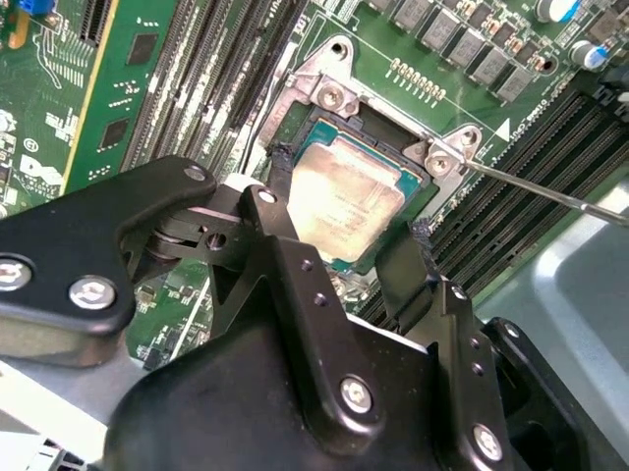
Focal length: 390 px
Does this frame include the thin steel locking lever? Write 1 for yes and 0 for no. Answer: 1
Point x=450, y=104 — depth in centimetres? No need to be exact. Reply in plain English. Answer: I'd estimate 13 cm.
